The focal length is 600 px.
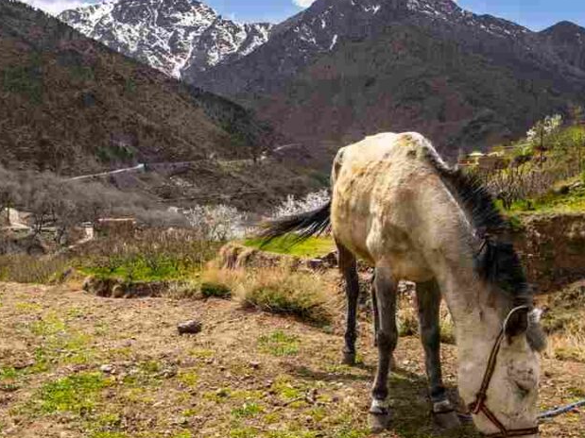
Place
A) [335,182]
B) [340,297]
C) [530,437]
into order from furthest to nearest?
[340,297]
[335,182]
[530,437]

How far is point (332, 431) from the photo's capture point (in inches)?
186

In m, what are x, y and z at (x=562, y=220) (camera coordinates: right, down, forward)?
(5.03, 0.03, 11.88)

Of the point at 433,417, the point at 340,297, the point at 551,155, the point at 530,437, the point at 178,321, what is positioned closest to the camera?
the point at 530,437

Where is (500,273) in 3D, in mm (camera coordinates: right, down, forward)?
(1342, 356, 4077)

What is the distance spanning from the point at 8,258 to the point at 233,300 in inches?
675

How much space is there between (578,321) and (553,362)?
3.72m

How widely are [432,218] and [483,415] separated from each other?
1380 millimetres

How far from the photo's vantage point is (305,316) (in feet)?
27.7

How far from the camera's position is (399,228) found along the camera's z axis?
477cm

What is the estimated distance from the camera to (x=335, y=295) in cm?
951

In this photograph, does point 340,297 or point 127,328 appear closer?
point 127,328

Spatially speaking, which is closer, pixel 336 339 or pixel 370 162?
pixel 370 162

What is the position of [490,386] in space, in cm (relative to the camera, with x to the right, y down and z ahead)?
(124, 106, 394)

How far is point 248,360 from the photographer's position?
6.28m

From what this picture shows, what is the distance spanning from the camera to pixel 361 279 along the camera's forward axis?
995cm

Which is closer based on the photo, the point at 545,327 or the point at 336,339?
the point at 336,339

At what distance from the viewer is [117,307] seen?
8910 millimetres

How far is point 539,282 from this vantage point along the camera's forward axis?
1177 cm

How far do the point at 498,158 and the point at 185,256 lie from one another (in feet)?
53.9

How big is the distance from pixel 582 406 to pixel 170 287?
650 centimetres

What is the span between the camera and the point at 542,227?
1194 cm

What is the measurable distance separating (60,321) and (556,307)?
8.52 m
